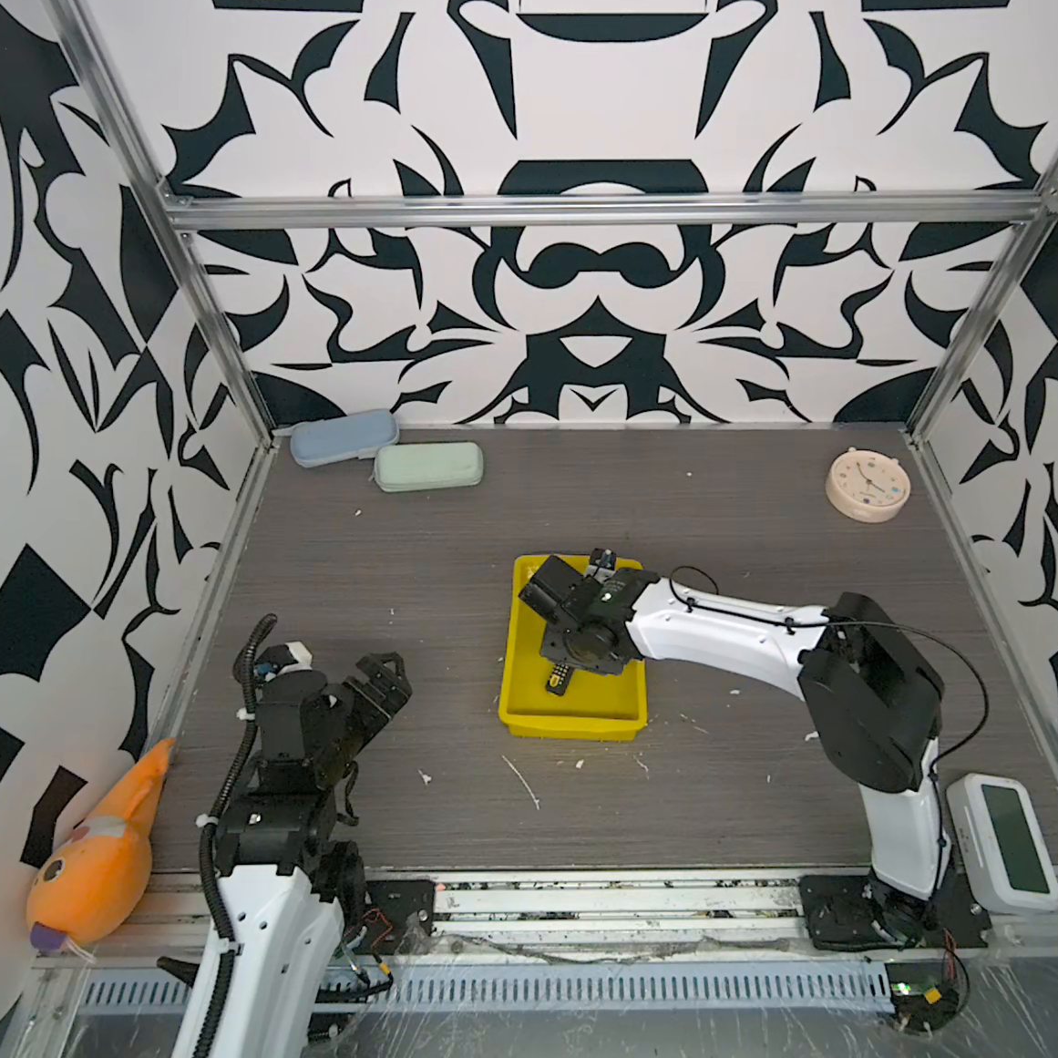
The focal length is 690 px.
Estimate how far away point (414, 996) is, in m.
0.711
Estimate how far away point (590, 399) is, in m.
1.245
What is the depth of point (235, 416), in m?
1.213
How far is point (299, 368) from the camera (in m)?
1.166
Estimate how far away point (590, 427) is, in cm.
125.4
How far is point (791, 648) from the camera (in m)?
0.529
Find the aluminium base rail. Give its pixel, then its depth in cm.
(479, 916), 76.5 cm
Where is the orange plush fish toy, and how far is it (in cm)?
(90, 883), 68.9 cm
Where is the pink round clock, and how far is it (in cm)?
(864, 486), 112.1 cm
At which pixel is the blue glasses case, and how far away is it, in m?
(329, 439), 1.190 m
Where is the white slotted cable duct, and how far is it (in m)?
(775, 991), 0.714 m
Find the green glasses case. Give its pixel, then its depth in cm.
(410, 466), 114.3 cm
